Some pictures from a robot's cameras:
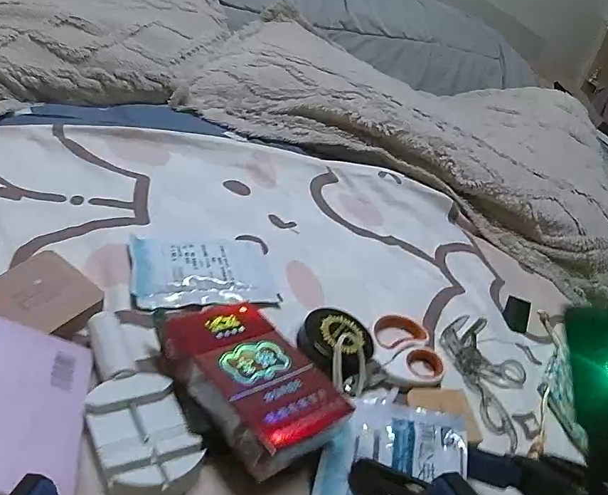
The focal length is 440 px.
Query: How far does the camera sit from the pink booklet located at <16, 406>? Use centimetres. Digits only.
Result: 15.9
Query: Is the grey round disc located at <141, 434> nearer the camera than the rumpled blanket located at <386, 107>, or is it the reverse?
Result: grey round disc
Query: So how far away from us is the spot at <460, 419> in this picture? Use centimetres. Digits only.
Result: 24.0
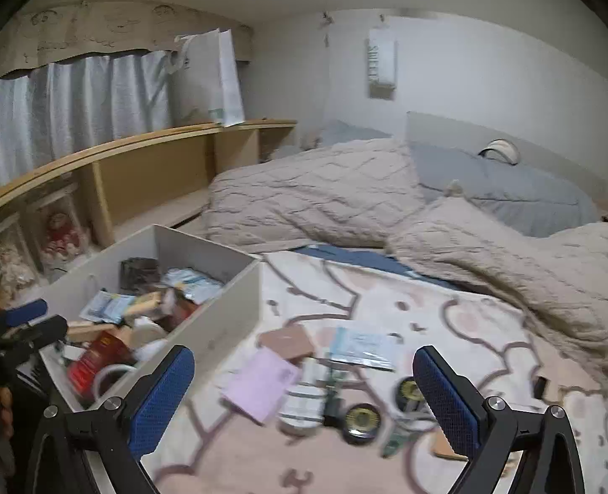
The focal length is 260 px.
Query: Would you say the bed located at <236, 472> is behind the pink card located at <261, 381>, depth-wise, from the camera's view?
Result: No.
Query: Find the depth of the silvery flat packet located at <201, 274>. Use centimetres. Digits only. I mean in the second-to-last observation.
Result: 28.3
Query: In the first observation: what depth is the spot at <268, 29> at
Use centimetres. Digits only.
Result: 69.1
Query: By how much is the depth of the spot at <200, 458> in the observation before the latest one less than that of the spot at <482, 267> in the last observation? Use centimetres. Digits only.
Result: 25.9
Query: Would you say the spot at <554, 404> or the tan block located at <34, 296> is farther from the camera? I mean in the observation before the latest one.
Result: spot at <554, 404>
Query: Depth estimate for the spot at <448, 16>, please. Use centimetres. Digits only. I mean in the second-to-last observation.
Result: 87.9
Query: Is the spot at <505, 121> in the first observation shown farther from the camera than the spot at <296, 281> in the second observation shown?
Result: Yes.
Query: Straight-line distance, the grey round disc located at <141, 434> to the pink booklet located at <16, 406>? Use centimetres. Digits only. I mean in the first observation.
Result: 6.2
